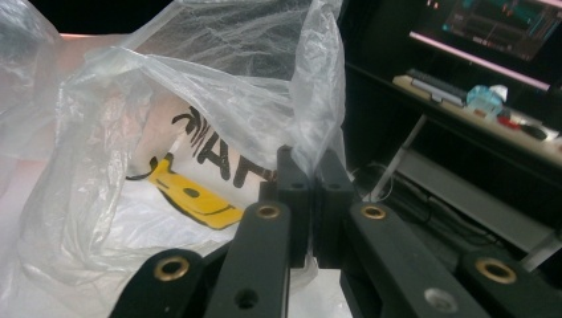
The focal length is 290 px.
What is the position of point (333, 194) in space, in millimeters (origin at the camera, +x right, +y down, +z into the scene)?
(15, 10, 81)

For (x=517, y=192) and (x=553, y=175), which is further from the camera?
(x=517, y=192)

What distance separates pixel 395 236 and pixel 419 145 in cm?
159.0

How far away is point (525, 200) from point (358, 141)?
2.832ft

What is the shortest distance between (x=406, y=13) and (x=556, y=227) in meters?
1.306

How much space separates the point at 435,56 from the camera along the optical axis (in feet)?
4.874

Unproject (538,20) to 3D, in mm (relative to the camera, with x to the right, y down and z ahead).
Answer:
(995, -535, 1101)

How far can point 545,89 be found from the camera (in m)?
1.138

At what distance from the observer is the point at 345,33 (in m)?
1.890

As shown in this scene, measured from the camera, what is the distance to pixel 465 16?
1221mm

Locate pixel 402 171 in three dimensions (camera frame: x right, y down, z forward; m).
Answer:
(0.670, 0.065, 1.571)

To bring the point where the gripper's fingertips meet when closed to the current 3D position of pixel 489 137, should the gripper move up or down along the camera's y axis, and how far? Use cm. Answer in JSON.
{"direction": "up", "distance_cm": 7.5}

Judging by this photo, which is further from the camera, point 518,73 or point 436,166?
point 436,166

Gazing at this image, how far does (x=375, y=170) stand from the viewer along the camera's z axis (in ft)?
5.614

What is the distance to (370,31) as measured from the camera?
1.804 meters

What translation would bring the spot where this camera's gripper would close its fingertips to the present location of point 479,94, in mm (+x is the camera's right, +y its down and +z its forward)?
(732, -250, 948)

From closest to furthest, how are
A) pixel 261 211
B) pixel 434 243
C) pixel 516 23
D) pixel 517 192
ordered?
pixel 261 211, pixel 516 23, pixel 517 192, pixel 434 243

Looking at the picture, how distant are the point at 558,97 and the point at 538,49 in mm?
203

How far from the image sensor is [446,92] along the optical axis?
1140 millimetres

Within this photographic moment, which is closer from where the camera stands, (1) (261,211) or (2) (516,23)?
(1) (261,211)

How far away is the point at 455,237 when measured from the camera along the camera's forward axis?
1663 millimetres

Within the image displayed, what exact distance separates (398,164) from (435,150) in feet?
0.651

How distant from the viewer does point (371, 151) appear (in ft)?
5.694

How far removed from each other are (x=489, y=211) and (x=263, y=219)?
169.0 centimetres

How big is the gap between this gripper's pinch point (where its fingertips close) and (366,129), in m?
1.730

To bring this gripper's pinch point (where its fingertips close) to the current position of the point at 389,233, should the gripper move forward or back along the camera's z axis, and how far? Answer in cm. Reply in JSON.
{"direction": "back", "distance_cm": 4.6}

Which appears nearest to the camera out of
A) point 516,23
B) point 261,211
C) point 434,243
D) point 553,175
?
point 261,211
